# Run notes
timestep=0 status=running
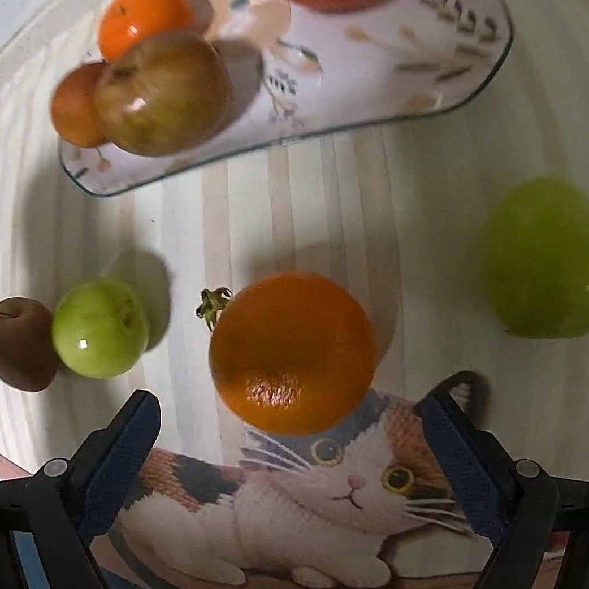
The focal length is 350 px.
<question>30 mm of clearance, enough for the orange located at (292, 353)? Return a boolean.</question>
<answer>false</answer>
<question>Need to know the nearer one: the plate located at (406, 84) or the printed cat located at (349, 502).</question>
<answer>the plate</answer>
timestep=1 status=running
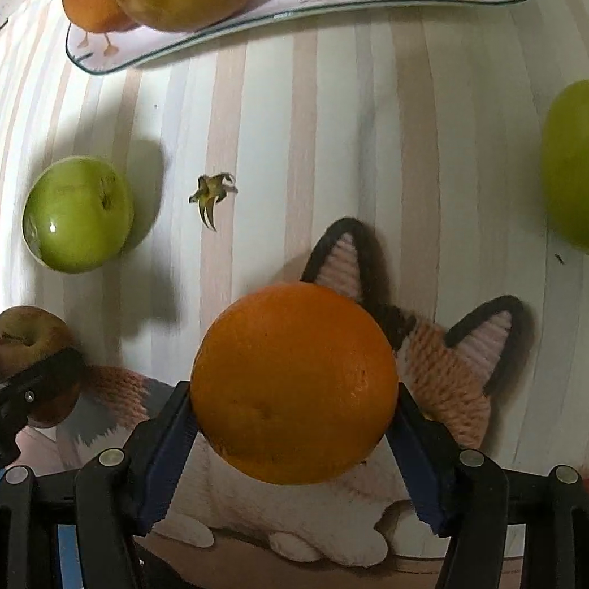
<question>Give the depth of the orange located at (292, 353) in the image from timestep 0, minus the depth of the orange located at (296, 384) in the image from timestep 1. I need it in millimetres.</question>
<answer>29 mm</answer>
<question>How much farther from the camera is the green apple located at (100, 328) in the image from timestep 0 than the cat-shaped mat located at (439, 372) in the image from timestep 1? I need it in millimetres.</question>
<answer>29 mm</answer>
